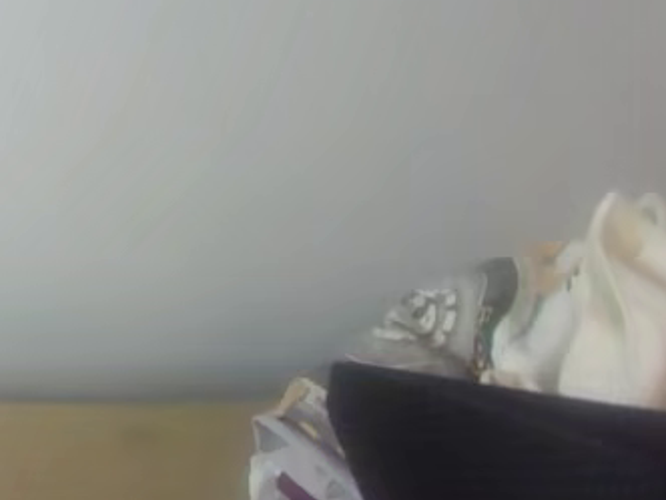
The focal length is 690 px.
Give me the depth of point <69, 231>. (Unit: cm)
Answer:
58.7 centimetres
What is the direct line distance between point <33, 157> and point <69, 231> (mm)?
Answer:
76 millimetres
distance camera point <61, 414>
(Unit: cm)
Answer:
51.7 centimetres
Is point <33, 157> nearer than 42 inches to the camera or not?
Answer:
yes
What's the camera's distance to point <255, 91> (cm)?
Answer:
57.4 centimetres
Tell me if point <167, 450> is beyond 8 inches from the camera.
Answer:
yes
